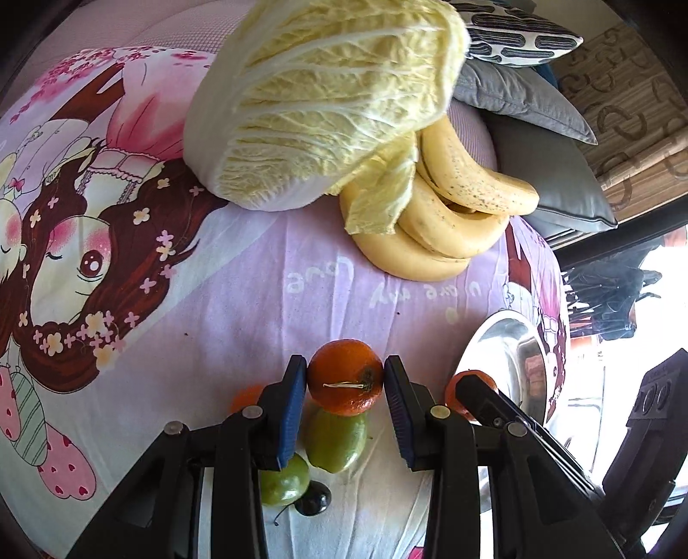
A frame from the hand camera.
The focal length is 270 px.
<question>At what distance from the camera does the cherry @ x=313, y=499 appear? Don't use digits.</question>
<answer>thirteen centimetres</answer>
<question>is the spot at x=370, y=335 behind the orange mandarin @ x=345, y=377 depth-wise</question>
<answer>yes</answer>
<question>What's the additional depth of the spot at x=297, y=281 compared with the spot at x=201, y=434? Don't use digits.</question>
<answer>eleven centimetres</answer>
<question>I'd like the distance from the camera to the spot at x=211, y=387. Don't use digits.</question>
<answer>fourteen centimetres</answer>
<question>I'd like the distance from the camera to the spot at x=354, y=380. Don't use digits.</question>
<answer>eleven centimetres</answer>
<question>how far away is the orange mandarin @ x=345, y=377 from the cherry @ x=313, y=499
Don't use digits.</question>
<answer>ten centimetres</answer>
